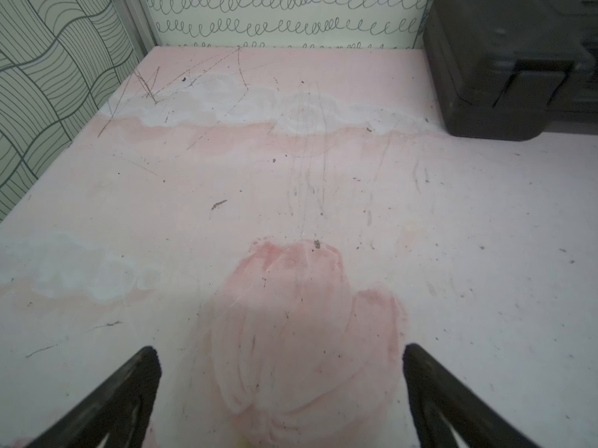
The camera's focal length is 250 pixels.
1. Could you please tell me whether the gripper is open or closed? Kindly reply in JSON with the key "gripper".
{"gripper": "open"}
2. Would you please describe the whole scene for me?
The view looks across a pale pink surface with white cloud-like patches, a darker pink painted shape, and many dark scratches and specks. Part of a black, hard-looking case sits at the top right, and patterned panels with wavy lines and looping scribbles stand along the left and back. Two dark fingertips reach in from the bottom of the picture.
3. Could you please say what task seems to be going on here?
No clear task can be made out, as the gripper is simply positioned over a mostly empty pink surface without holding anything.
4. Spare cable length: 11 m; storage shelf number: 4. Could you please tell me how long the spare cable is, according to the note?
The spare cable is 11 m long.
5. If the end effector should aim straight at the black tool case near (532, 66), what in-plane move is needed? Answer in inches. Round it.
7 right, 4 up
